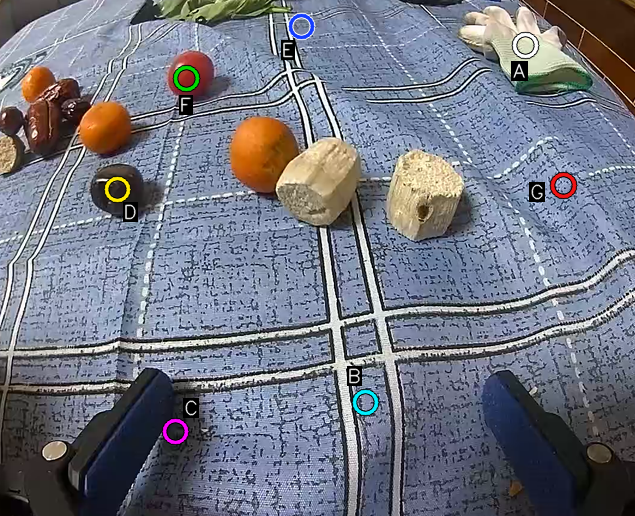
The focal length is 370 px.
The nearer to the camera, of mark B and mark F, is mark B.
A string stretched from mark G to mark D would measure 193mm.
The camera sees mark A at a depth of 212mm.
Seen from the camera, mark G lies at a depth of 131mm.
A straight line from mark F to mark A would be 241mm long.
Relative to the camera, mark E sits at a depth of 271mm.
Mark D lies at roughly 142mm from the camera.
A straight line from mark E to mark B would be 296mm long.
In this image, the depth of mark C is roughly 98mm.
